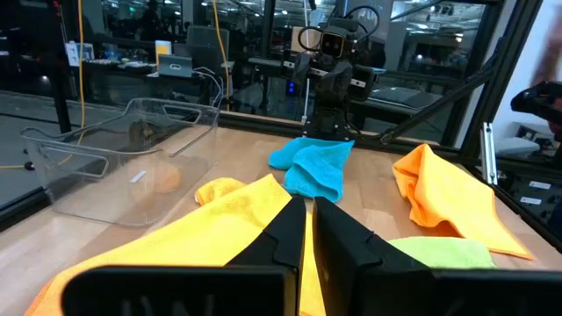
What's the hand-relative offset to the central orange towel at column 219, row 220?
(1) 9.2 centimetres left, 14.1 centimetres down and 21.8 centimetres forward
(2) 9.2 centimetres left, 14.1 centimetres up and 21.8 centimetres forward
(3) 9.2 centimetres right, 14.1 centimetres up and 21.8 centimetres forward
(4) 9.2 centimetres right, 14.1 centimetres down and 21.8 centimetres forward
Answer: (1) 9.2 centimetres left, 14.1 centimetres down and 21.8 centimetres forward
